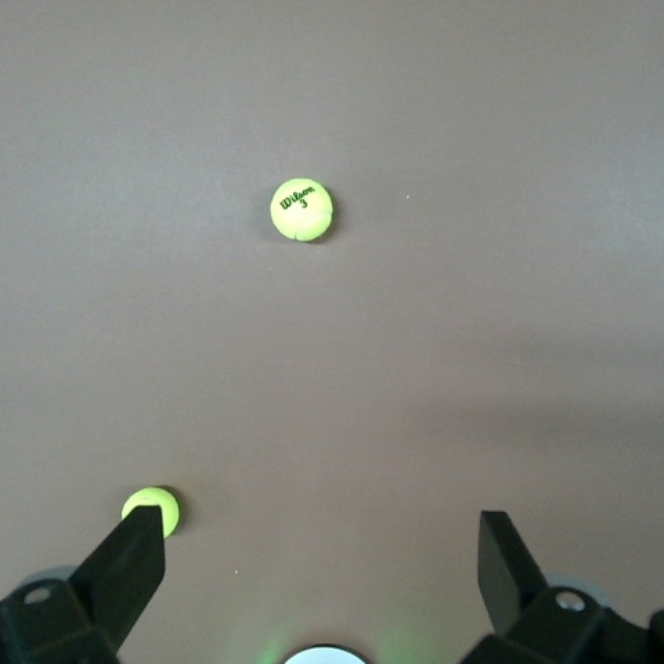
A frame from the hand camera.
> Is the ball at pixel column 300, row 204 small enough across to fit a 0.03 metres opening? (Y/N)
N
